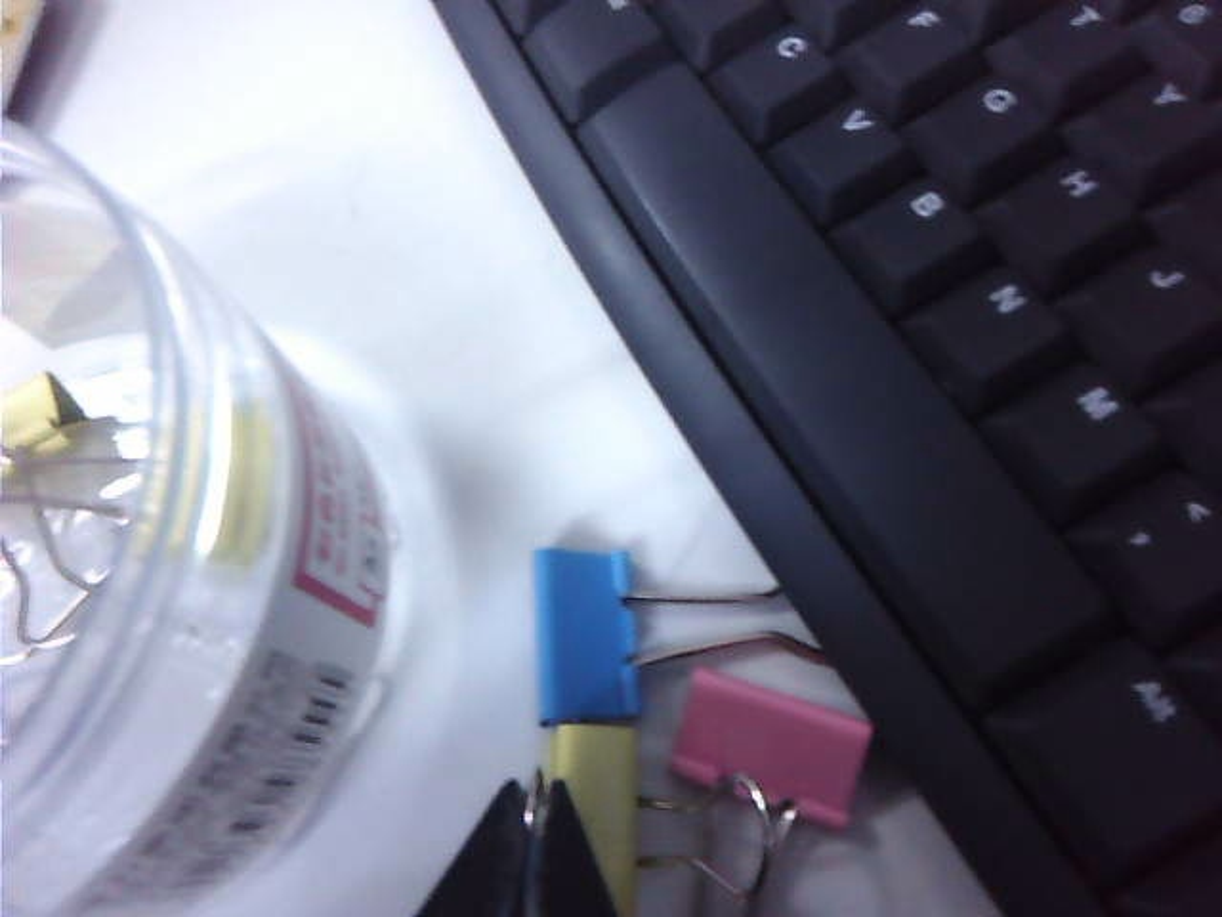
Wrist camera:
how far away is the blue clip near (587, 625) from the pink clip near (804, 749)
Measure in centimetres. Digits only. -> 3.6
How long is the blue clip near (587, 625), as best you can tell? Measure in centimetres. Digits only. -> 2.5
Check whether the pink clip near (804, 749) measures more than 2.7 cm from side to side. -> No
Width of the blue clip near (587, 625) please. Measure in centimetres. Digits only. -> 1.5
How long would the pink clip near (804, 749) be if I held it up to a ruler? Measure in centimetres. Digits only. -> 2.5
